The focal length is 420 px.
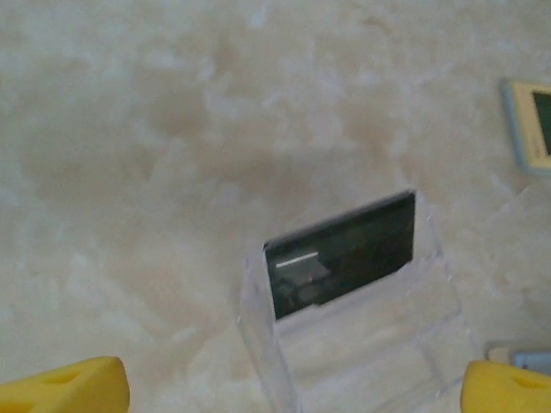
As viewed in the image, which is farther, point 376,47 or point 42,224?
point 376,47

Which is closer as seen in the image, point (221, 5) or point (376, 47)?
point (221, 5)

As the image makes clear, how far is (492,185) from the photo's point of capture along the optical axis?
0.318 m

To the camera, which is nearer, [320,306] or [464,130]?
[320,306]

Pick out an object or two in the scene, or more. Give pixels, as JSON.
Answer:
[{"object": "clear plastic stand", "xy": [385, 373]}]

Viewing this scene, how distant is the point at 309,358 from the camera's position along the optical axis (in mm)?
241

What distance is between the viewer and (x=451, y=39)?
358mm

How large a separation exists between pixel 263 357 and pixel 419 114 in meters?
0.214

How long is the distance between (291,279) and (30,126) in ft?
0.579

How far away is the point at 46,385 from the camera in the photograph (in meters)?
0.076

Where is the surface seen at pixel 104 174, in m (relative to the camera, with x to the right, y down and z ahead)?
(-0.099, -0.018, 0.250)

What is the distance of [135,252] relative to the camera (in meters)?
0.239

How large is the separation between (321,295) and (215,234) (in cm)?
8.1

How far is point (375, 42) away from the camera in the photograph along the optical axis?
0.335 metres

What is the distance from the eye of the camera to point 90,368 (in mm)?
83

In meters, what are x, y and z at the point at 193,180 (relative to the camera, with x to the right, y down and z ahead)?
(-0.050, -0.015, 0.261)

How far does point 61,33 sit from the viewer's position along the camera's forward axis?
27.3 cm

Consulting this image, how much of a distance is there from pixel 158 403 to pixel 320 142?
189mm
